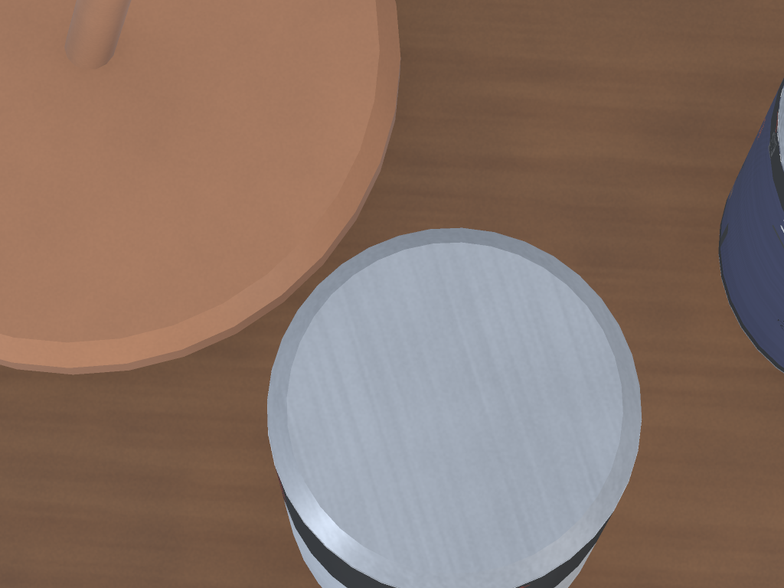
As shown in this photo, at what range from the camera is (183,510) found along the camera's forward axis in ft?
2.055

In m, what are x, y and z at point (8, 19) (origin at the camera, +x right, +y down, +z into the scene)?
(-0.092, -0.066, 0.635)

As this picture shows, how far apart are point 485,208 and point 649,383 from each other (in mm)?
58

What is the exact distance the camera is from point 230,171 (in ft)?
2.054

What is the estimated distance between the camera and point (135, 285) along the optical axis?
2.034 ft

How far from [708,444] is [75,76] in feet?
0.571

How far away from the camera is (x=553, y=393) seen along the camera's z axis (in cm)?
52.0

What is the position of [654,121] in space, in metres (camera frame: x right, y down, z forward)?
(0.064, -0.042, 0.648)

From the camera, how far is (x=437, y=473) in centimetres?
51.7

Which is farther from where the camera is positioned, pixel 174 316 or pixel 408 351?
pixel 174 316

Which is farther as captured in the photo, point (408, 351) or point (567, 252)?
point (567, 252)

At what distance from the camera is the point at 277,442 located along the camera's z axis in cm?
52.1

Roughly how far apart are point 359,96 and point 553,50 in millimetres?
54

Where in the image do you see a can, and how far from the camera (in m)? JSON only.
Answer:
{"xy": [452, 416], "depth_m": 0.519}

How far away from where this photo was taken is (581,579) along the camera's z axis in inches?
24.51

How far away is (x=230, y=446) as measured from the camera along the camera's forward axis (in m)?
0.630

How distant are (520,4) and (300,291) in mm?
90
